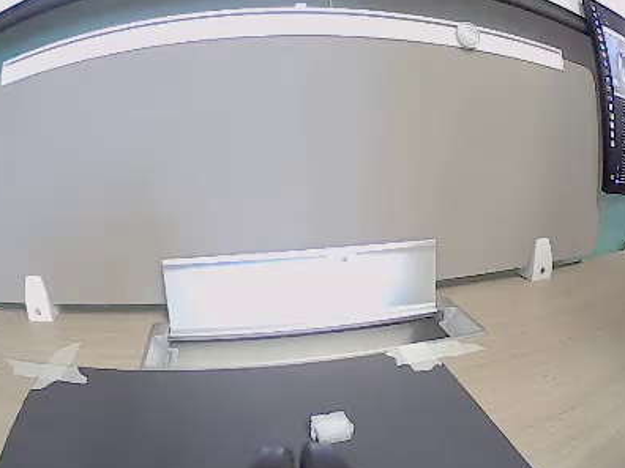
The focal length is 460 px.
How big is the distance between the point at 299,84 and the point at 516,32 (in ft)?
1.12

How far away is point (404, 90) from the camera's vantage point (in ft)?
1.58

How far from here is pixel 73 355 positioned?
0.38 m

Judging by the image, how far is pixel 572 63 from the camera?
516mm

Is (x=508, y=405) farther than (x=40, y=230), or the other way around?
(x=40, y=230)

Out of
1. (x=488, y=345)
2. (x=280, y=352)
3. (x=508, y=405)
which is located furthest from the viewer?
(x=280, y=352)

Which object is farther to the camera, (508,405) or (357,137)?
(357,137)

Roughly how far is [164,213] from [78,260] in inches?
5.19

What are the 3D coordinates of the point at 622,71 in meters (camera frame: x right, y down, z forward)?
(0.546, -0.280, 0.499)

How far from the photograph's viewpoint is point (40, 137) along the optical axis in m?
0.42

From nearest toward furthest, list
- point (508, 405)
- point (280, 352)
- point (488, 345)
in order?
point (508, 405) < point (488, 345) < point (280, 352)

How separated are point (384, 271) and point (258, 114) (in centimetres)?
22.6

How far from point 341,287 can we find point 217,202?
16.7 cm

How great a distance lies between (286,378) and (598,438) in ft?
0.96

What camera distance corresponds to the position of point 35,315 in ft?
1.48

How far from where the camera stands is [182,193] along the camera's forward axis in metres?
0.47

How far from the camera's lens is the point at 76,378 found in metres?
0.34

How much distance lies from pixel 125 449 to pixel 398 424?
0.20 metres

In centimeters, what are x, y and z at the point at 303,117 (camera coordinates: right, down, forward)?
(-0.9, -12.5, 47.2)

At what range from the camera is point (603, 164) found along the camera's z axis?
1.798ft

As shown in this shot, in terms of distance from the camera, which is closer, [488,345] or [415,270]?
[488,345]

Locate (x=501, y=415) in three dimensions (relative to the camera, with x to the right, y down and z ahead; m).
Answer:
(0.148, 0.144, 0.288)

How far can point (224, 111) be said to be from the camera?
0.46 meters
